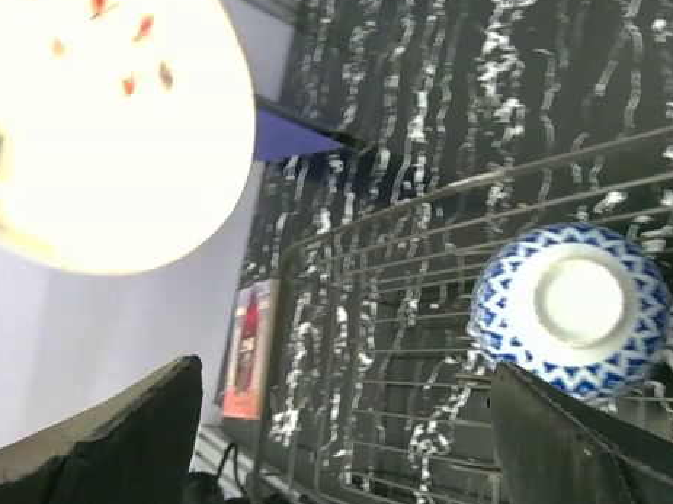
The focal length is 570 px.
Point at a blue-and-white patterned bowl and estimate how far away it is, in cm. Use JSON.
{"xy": [570, 301], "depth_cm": 30.3}
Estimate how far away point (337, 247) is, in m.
0.709
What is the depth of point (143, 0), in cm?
24.8
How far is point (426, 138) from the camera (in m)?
0.609
